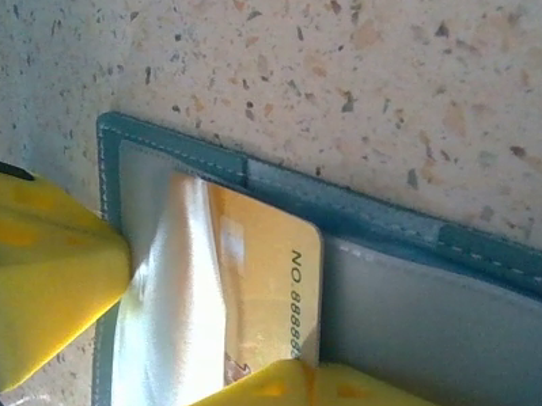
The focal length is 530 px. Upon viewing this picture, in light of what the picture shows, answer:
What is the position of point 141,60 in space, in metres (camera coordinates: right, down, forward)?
(-0.031, -0.034, 0.129)

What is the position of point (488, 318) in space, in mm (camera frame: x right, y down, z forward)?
(32, 17, 77)

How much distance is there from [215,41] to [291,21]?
2.1 centimetres

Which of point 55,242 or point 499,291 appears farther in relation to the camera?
point 55,242

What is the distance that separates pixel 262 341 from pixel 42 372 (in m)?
0.153

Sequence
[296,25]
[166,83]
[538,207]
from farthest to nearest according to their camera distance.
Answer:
[166,83] > [296,25] > [538,207]

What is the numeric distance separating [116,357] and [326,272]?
92mm

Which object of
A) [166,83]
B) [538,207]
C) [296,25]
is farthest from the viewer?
[166,83]

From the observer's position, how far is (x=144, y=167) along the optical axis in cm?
13.2

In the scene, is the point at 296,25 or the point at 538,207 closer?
the point at 538,207

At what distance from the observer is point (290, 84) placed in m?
0.098

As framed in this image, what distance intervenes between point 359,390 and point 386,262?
0.021 m

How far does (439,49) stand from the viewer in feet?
0.250

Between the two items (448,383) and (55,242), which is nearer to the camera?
(448,383)

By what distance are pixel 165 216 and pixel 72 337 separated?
38 mm

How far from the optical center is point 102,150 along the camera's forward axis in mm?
144

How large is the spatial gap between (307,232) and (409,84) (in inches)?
1.21

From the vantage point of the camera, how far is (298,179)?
101mm

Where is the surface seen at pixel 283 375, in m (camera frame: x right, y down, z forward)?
(0.002, 0.027, 0.084)

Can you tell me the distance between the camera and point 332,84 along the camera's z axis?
0.299ft

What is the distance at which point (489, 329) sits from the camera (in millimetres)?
77

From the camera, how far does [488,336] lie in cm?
7.7

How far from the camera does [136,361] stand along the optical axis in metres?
0.152
